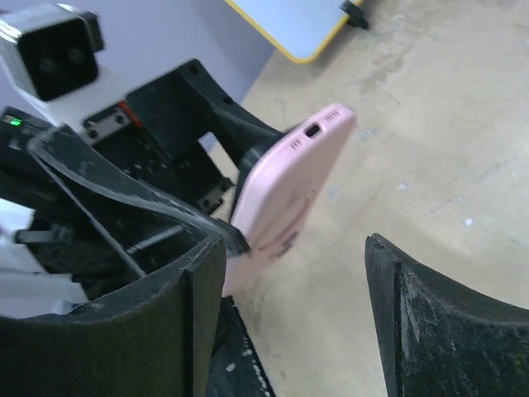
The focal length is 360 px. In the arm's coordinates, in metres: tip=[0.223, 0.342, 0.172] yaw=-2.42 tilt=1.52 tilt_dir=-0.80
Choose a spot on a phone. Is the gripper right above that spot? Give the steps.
Phone: at (281, 185)
Going straight down, the gripper lands at: (464, 320)
Error right in the picture ≈ -0.001 m
Error up in the picture ≈ 0.025 m
Picture right, in the arm's axes = (cos(yaw), sin(yaw)) = (cos(-2.42), sin(-2.42)) = (-0.751, -0.661)
Picture up, in the arm's axes = (-sin(yaw), cos(yaw)) = (0.661, -0.751)
Move = error right × picture right + error up × picture up = -0.001 × (-0.751, -0.661) + 0.025 × (0.661, -0.751) = (0.017, -0.018) m
Target = tip + move = (0.223, 0.342) + (0.017, -0.018) = (0.240, 0.324) m
Distance to move = √(0.017² + (-0.018)²) = 0.025 m
Lined up (within 0.02 m)? 0.025 ≥ 0.02, so no
